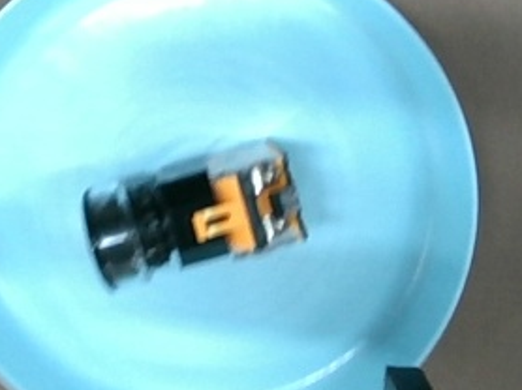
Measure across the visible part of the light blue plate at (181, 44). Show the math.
Physical size: about 18.6 cm
Edges: (10, 386), (390, 7)
Apparent size = sqrt((390 - 10)^2 + (386 - 7)^2) = 537 px
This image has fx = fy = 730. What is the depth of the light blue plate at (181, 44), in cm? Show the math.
Depth = focal length * physical size / apparent size = 730 * 18.6 / 537 = 25.3 cm
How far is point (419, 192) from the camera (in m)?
0.246
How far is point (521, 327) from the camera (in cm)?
26.3
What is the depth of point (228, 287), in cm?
26.0
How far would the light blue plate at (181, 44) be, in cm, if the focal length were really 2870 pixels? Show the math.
Depth = focal length * physical size / apparent size = 2870 * 18.6 / 537 = 99.4 cm
